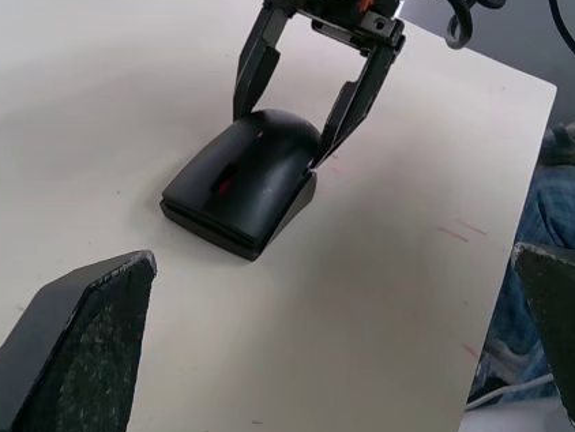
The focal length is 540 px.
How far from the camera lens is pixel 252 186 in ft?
0.904

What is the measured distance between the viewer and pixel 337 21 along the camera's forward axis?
29.8 cm

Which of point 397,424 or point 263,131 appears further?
point 263,131

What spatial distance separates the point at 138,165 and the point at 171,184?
36mm

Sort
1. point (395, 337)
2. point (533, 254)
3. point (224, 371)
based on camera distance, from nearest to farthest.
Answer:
point (533, 254), point (224, 371), point (395, 337)

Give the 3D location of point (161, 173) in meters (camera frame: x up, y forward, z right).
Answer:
(0.023, 0.295, -0.069)

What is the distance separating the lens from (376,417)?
8.22 inches

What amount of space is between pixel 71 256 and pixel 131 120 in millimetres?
126

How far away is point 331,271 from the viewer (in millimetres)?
271

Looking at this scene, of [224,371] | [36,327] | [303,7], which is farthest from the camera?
[303,7]

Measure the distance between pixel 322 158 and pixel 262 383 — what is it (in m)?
0.153

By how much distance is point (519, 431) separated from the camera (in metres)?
0.438

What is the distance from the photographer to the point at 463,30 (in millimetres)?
302

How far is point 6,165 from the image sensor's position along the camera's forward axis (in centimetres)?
26.1

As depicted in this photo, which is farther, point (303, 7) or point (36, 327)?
point (303, 7)

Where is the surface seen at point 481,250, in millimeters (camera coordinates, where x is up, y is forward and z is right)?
(-21, 333, 120)

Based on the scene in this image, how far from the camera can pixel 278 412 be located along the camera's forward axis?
0.647 feet

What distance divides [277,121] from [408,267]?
0.363ft

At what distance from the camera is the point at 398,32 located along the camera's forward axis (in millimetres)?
297

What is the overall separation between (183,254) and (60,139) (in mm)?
106

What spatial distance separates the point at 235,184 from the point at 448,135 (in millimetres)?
260

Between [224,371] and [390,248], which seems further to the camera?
[390,248]

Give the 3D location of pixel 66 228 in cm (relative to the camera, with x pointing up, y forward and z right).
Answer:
(-0.6, 24.0, -9.9)
